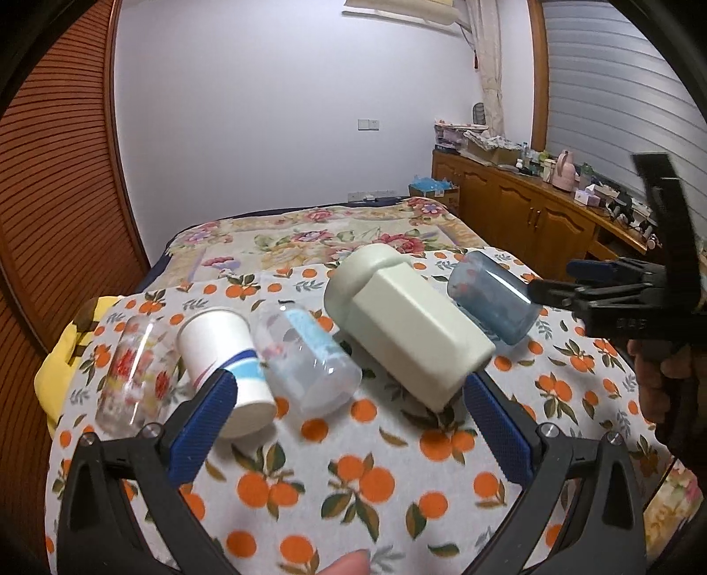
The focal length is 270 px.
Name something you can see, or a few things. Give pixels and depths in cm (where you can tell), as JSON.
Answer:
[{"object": "clear plastic cup", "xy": [309, 358]}, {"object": "big cream cup", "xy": [411, 327], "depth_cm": 18.7}, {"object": "yellow cloth", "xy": [66, 354]}, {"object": "orange-print cloth", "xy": [362, 487], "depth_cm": 15.2}, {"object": "white paper cup", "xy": [225, 354], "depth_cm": 17.5}, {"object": "blue translucent cup", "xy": [495, 301], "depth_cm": 24.9}]

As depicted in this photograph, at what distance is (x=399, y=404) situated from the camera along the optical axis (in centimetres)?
20.9

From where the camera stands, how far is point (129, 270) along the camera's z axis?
33.50 inches

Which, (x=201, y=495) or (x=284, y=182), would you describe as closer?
(x=201, y=495)

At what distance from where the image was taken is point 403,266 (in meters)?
0.225

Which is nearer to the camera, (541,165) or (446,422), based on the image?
(446,422)

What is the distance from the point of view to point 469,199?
5.827 ft

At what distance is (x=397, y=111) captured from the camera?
5.936 feet

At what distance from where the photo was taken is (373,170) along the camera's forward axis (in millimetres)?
2080

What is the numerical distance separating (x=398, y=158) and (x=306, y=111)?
856mm

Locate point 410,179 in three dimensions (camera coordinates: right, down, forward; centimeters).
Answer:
(51.7, -100.8, 220.3)

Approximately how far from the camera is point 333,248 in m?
1.006

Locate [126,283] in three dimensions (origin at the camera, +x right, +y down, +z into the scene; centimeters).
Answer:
(-90.9, -4.3, 81.2)

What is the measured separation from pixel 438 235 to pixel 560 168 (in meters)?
0.941

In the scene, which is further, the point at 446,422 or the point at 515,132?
the point at 515,132

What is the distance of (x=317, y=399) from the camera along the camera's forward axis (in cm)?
18.0

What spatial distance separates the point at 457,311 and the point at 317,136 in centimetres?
203.8

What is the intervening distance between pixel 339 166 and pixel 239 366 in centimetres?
210.6
